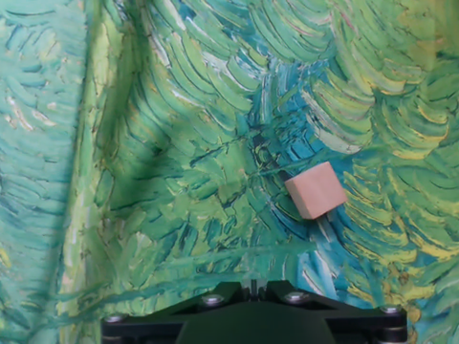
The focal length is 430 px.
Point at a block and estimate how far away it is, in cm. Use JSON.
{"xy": [315, 189], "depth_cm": 29.6}
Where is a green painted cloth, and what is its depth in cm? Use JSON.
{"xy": [147, 109], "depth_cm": 30.9}
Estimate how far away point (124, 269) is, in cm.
30.2
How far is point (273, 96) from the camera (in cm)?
32.4
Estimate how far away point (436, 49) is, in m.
0.35
